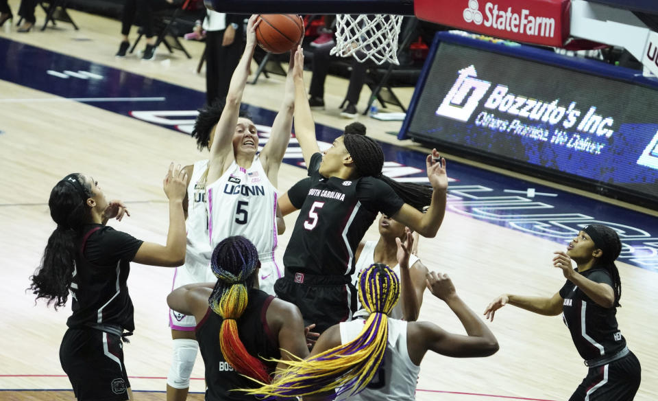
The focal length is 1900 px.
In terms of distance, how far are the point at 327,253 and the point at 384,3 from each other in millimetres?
1179

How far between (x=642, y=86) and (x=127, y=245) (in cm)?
1384

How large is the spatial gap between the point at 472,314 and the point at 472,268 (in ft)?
29.1

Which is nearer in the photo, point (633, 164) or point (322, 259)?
point (322, 259)

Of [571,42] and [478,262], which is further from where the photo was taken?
[478,262]

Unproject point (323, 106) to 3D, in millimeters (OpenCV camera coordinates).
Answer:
(-88, -1410, 28641)

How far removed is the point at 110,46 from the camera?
35.2 metres

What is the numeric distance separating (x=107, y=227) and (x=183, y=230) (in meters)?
0.35

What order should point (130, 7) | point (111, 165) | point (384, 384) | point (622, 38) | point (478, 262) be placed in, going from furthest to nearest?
point (130, 7) → point (111, 165) → point (478, 262) → point (622, 38) → point (384, 384)

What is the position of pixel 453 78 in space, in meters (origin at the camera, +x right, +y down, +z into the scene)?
(1.57, -1.54, 24.03)

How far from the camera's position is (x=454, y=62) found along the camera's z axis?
24.0 meters

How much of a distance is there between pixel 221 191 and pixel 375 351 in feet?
10.7

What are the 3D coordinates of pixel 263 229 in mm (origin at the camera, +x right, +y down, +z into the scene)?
(-342, 152, 9937)

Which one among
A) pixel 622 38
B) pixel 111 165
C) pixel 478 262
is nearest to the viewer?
pixel 622 38

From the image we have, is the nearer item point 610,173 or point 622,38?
point 622,38

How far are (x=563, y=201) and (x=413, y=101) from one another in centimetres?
411

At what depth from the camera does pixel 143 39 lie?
38437 millimetres

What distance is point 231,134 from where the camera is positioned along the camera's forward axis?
32.6ft

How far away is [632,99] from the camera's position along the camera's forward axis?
2117 cm

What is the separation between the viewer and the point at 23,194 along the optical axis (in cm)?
1741

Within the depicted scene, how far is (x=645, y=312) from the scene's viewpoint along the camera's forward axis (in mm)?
14734

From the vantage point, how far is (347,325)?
7016 mm

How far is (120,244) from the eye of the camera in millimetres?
7992
